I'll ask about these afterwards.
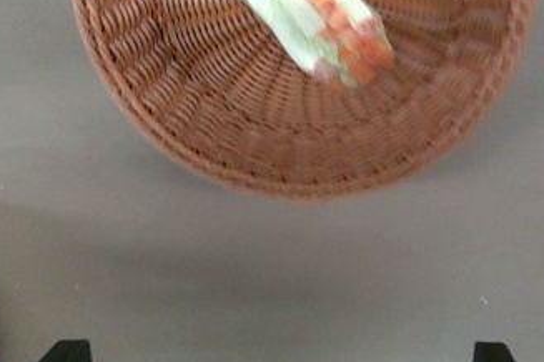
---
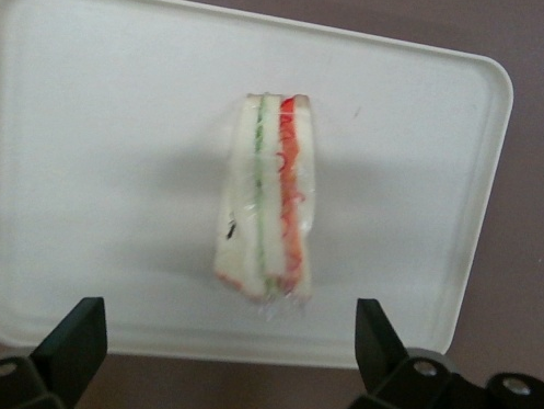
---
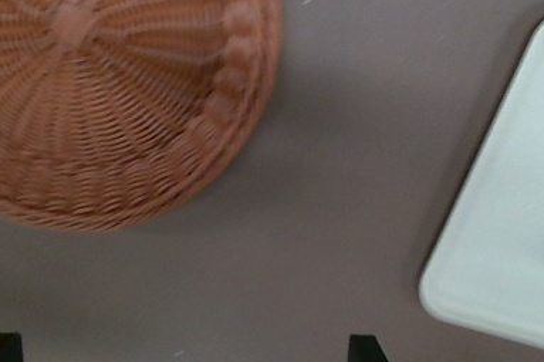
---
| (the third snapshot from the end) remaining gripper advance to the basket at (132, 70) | 289 mm |
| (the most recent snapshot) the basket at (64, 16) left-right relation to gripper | left |
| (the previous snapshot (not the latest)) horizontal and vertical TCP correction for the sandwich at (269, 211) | right 16 mm, then up 3 mm |
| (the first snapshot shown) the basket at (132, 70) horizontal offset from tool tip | left 125 mm |
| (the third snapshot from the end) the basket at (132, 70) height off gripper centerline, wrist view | up 56 mm |
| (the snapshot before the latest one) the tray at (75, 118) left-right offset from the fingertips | left 121 mm |
